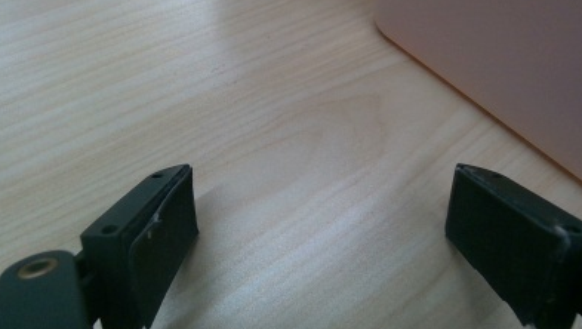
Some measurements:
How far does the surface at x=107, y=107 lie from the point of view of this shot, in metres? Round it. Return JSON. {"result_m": 0.12}
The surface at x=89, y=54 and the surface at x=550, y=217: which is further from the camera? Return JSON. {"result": "surface at x=89, y=54"}
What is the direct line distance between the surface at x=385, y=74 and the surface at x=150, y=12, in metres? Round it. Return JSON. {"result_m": 0.11}
